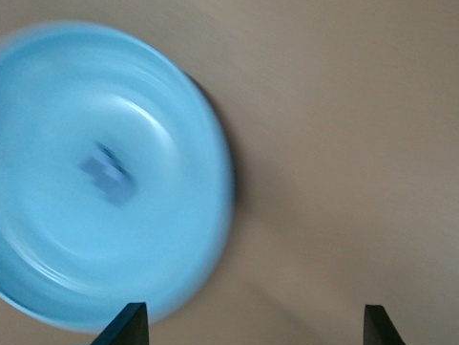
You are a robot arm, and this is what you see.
How big is the small dark blue letter along its longest side in centimetres? Roughly is fine. Digits only. 4
At what distance from the camera does the blue plate appear in centimetres? Roughly is fine. Digits only. 26
